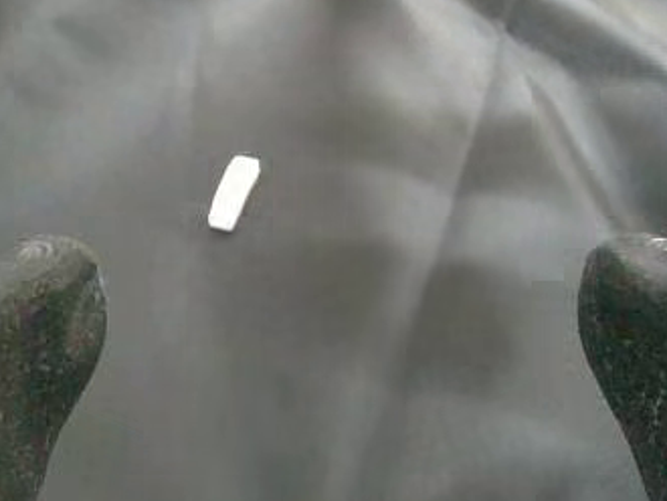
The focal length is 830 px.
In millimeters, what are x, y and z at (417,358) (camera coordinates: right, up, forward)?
(23, -29, 230)

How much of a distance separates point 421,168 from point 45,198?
0.385 ft

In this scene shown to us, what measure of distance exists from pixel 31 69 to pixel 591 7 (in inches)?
8.50

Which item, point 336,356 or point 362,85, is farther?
point 362,85

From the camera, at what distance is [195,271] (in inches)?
9.00

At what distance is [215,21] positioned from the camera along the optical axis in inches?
11.37

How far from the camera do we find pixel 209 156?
25.3 centimetres

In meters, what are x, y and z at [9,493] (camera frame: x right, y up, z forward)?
(-0.030, -0.023, 0.076)

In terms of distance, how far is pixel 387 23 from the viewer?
303mm

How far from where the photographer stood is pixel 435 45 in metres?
0.30

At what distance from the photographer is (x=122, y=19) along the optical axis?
0.893ft

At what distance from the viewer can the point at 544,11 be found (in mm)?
322

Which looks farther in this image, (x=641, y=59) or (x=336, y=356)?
(x=641, y=59)

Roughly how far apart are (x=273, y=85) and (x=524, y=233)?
3.76 inches

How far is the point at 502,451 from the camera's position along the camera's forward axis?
0.22 metres

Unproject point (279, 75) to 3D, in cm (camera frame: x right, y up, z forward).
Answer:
(-1.9, 6.0, 27.9)

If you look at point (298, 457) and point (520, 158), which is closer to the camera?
point (298, 457)

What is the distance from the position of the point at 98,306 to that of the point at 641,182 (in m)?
0.23

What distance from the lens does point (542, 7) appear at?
12.68 inches

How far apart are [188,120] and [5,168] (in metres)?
0.06

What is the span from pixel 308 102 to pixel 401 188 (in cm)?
4.4
